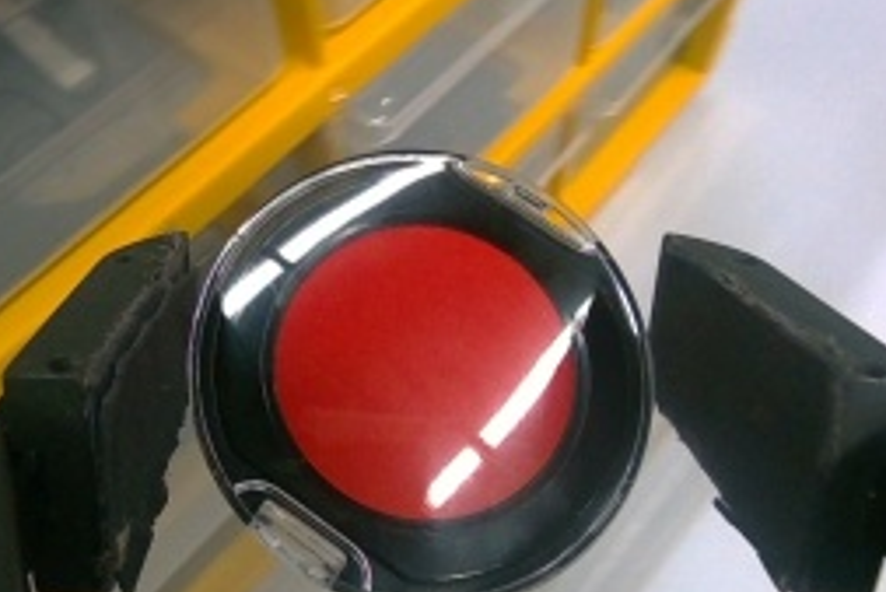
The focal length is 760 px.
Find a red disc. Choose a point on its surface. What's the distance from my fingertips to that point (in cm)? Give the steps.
Where the fingertips would meet: pixel (422, 289), depth ≈ 11.4 cm
Red disc: pixel (425, 369), depth ≈ 8.3 cm
Forward = object depth - fingertip depth = 8.3 - 11.4 = -3.1 cm
Right of the fingertips ≈ -0.2 cm
Down from the fingertips ≈ 0.7 cm
Distance = sqrt(forward^2 + right^2 + down^2) = sqrt((-3.1)^2 + (-0.2)^2 + 0.7^2) = 3.2 cm
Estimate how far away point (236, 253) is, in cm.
8.8
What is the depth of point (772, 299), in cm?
8.1
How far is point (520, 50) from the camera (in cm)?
23.4
